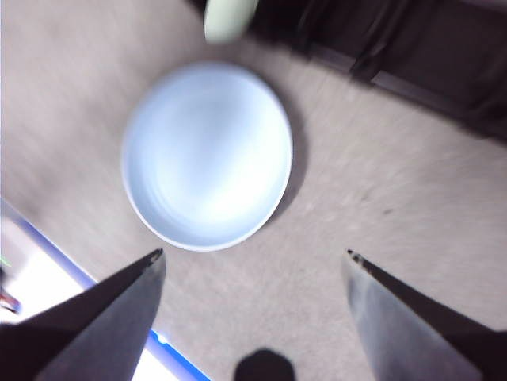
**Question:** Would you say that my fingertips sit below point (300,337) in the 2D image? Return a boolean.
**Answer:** False.

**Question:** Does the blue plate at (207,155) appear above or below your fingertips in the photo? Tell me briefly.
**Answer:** In the photo, the blue plate at (207,155) is above the fingertips.

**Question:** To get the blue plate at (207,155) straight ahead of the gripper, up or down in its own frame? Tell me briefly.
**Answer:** Go down.

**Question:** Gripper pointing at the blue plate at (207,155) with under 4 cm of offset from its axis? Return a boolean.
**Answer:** False

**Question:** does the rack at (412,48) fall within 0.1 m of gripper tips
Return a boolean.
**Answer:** False

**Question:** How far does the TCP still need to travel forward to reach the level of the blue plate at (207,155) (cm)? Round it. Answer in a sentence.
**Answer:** The gripper's remaining advance to be level with the blue plate at (207,155) is 29 cm.

